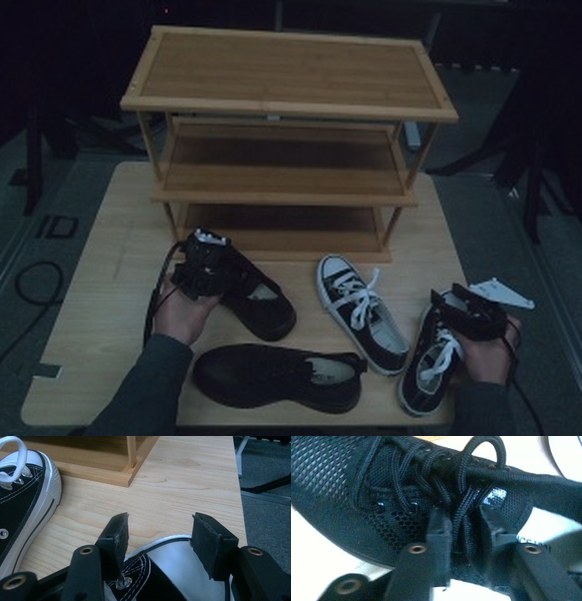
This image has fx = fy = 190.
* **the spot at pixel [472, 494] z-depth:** 10.7 cm.
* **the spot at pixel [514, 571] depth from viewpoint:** 7.4 cm.
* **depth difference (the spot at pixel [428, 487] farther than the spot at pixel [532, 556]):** 5.1 cm.
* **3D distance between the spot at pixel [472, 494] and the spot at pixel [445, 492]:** 1.6 cm.
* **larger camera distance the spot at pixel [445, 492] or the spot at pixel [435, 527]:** The spot at pixel [445, 492].
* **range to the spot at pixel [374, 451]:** 13.0 cm.
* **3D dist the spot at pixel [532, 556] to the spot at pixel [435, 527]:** 4.0 cm.
